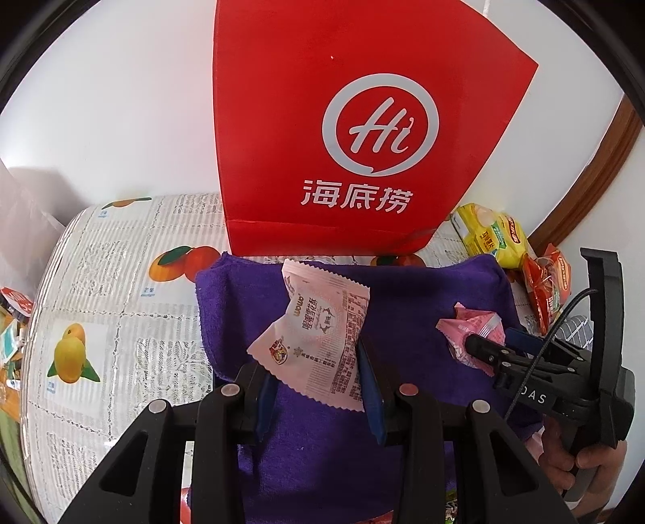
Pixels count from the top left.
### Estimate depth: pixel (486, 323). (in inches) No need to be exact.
7 in

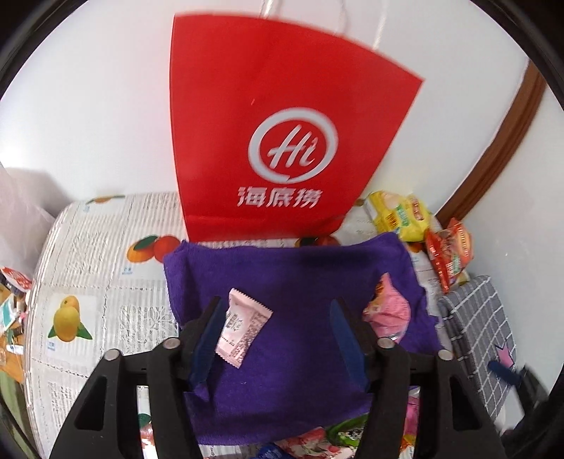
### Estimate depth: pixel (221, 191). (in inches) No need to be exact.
9 in

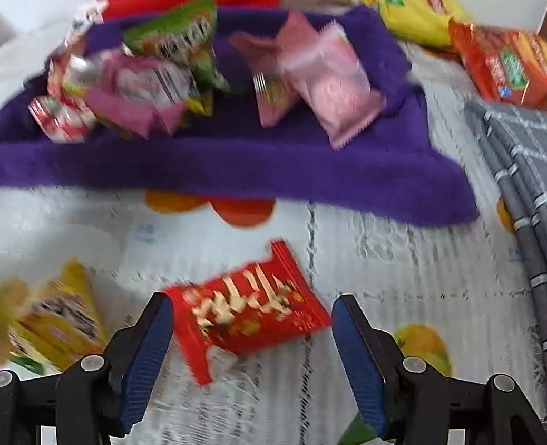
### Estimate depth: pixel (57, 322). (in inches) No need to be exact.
4 in

